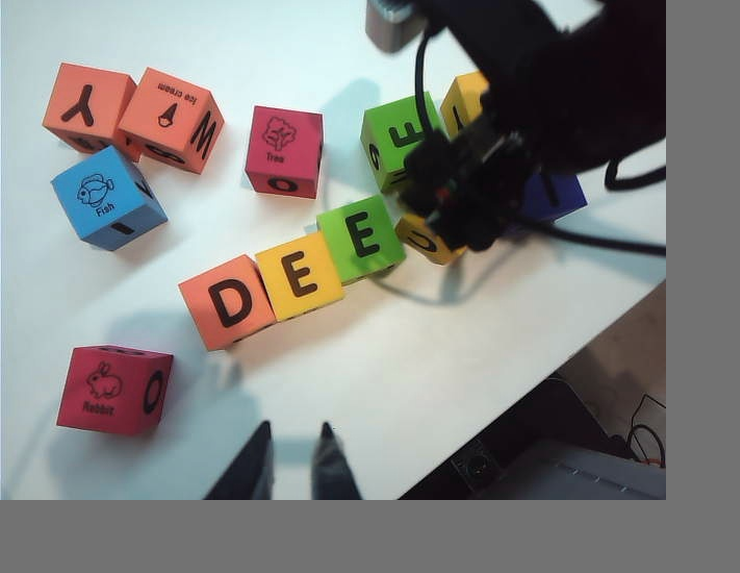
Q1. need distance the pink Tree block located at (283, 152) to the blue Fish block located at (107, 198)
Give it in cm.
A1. 12.6cm

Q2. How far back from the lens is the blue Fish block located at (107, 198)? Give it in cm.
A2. 33.1cm

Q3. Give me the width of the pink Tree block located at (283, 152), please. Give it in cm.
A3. 5.2cm

